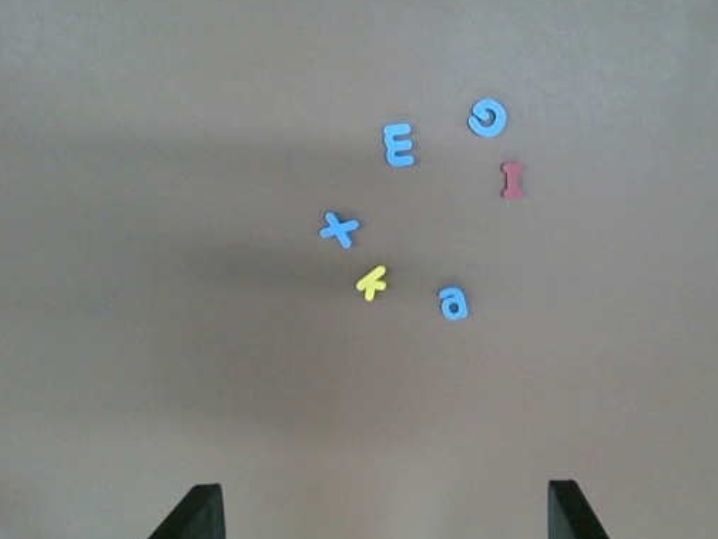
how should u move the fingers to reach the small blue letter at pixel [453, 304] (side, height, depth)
Right: 44 mm; up: 0 mm; forward: 383 mm
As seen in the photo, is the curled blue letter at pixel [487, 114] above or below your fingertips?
Above
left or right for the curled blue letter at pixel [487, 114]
Right
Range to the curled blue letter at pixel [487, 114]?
485 mm
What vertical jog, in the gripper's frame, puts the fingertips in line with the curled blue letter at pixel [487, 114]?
Up: 174 mm
